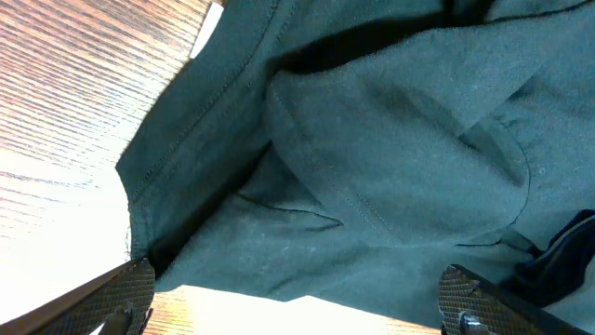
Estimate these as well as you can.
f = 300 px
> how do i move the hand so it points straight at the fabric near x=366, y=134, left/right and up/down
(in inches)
Right: 1.3 inches, up: 0.9 inches
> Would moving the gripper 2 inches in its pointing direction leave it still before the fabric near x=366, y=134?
Yes
